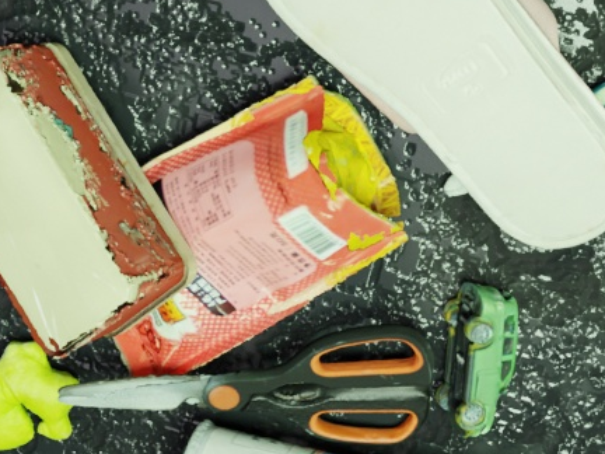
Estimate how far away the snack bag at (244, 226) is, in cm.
75.6
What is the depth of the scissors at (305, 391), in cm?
77.0
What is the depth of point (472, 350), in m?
0.734
